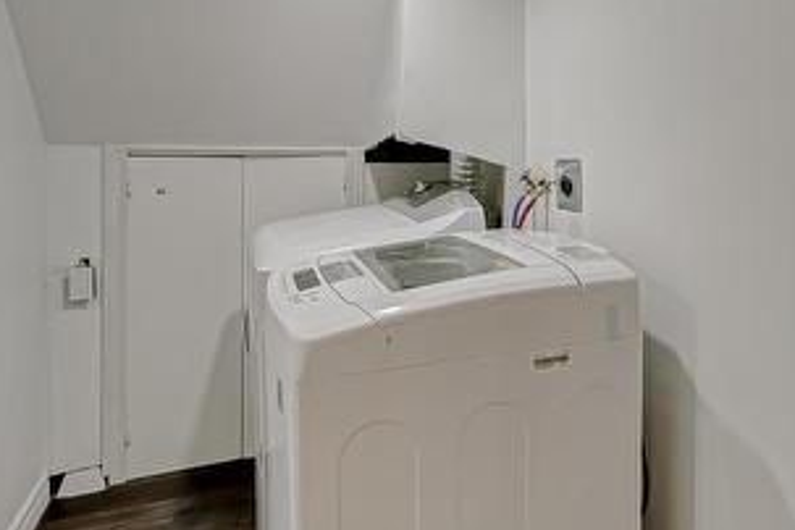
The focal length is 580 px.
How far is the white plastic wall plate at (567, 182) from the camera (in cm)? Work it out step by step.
Edges: (569, 157), (569, 212)
Actual span ≈ 19.0 cm
Span in pixels = 212 - 157 = 55 px
Depth = focal length × actual span / span in pixels = 580 × 19.0 / 55 = 200.4 cm
